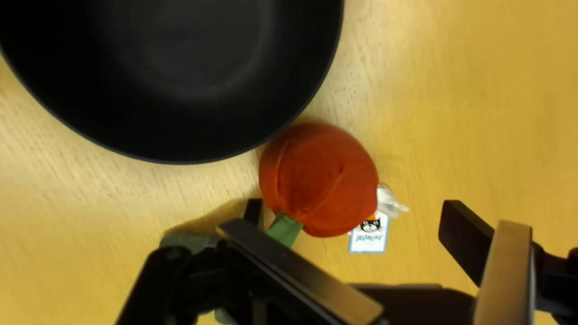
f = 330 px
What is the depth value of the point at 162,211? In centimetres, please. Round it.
About 26 cm

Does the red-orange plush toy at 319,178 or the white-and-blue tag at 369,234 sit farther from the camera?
The white-and-blue tag

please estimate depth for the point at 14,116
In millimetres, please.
About 229 mm

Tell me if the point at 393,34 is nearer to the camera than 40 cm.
Yes

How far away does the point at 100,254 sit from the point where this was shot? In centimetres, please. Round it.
About 26 cm

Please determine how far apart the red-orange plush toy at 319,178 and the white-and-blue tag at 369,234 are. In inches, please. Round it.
About 5 in

